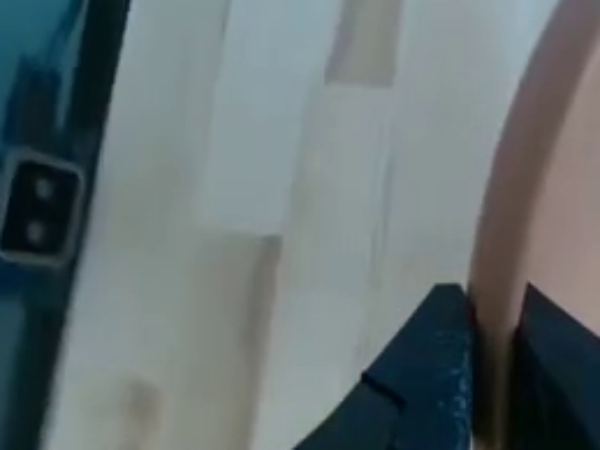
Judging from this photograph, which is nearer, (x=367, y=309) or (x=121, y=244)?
(x=367, y=309)

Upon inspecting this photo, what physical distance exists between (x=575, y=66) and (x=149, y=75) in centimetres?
30.6

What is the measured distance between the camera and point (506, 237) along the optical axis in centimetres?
8.5

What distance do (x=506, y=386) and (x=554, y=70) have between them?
37mm

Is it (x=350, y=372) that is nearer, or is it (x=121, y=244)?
(x=350, y=372)

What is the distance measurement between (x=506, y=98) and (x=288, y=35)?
104mm

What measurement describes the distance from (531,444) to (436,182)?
24.0cm

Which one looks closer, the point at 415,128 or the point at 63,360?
the point at 415,128

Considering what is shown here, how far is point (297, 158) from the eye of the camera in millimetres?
335

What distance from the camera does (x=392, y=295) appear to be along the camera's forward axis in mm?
314

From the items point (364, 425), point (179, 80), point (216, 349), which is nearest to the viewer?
point (364, 425)

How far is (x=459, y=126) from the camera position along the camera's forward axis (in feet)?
1.027

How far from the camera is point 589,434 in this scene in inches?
2.45

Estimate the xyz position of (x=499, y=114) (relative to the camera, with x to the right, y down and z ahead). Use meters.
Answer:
(0.084, -0.047, 0.308)

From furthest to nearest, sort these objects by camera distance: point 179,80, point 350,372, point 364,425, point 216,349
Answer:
point 179,80
point 216,349
point 350,372
point 364,425

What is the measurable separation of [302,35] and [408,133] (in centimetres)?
6.9

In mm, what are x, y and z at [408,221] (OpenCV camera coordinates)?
(47, -2, 315)

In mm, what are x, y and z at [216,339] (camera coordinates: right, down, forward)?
(-34, 49, 337)

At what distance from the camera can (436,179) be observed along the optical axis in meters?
0.314

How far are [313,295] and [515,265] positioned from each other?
0.241 metres

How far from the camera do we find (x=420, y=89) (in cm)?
32.1

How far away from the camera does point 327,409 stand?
317 millimetres

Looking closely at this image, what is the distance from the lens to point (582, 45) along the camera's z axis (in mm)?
79
